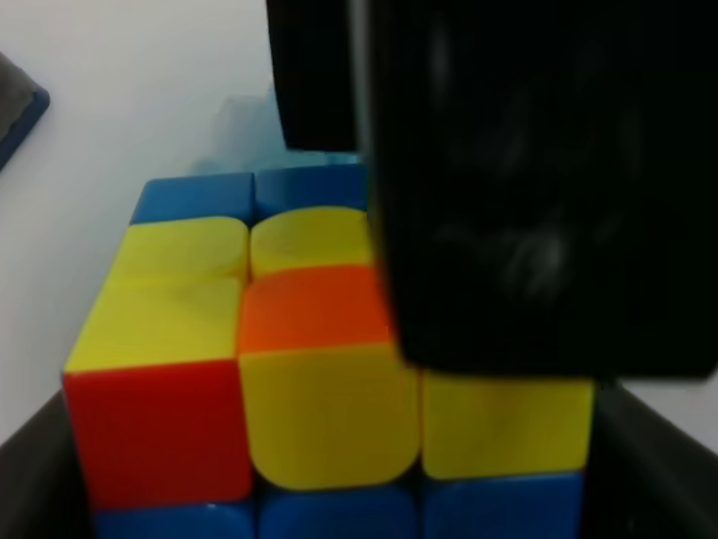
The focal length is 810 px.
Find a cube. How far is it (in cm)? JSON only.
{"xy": [331, 391], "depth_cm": 7.9}
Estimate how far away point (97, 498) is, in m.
0.081
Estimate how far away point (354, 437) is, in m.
0.081
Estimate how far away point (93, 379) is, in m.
0.078
